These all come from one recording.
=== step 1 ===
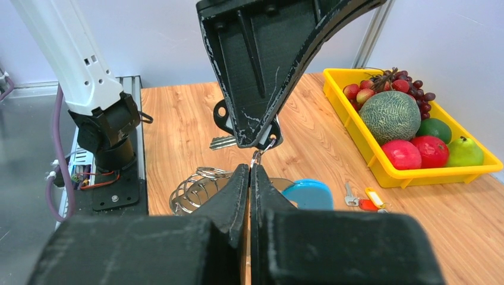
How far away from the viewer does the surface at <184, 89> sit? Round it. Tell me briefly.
Looks like 67 centimetres.
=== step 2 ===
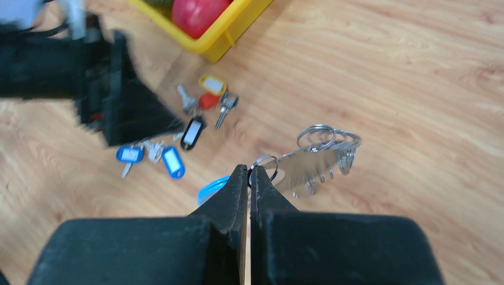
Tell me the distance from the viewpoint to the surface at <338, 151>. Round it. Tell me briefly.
The camera is 28 centimetres from the surface at <338, 151>.
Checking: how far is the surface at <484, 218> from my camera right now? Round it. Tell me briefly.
It's roughly 24 centimetres from the lens.
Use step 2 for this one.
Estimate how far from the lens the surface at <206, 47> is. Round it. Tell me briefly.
Depth: 31 centimetres.
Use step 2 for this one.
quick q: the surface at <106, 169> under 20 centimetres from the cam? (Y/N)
N
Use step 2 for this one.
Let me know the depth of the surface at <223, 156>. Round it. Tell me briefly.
33 centimetres or so.
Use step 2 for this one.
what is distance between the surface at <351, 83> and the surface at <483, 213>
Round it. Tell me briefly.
Around 18 centimetres.
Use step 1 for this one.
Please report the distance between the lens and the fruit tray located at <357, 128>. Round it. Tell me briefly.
I'd estimate 56 centimetres.
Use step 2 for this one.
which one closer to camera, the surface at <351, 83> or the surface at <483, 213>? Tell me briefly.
The nearer one is the surface at <483, 213>.
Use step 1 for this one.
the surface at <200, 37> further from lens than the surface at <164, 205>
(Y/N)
Y
